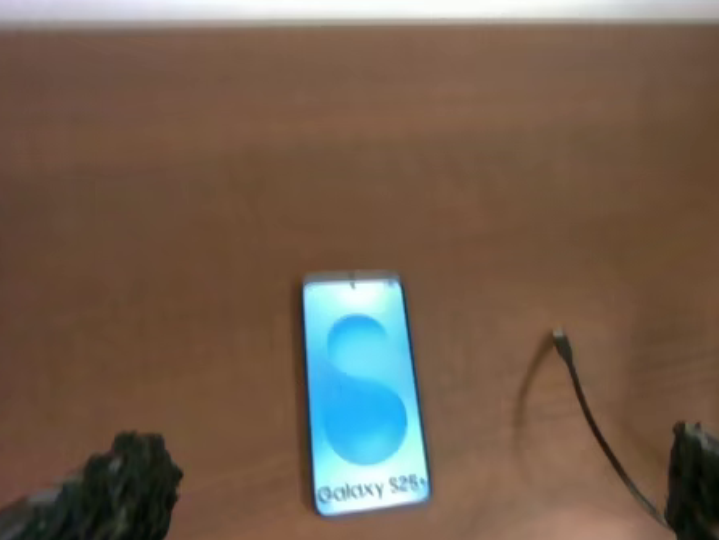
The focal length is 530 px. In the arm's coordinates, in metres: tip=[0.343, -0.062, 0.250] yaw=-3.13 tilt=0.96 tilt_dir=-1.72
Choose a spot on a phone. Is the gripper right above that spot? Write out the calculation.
Phone: at (368, 452)
Where the gripper would land: (329, 523)
Error right in the picture ≈ 0.021 m
Error up in the picture ≈ 0.043 m
Picture right, in the arm's axes = (cos(yaw), sin(yaw)) = (cos(-3.13), sin(-3.13)) = (-1.000, -0.012)
Picture up, in the arm's axes = (-sin(yaw), cos(yaw)) = (0.012, -1.000)
Move = error right × picture right + error up × picture up = 0.021 × (-1.000, -0.012) + 0.043 × (0.012, -1.000) = (-0.020, -0.043) m
Goal = tip + move = (0.343, -0.062) + (-0.020, -0.043) = (0.323, -0.105) m
Distance to move = √((-0.020)² + (-0.043)²) = 0.047 m
Lined up (within 0.02 m)? 0.047 ≥ 0.02, so no
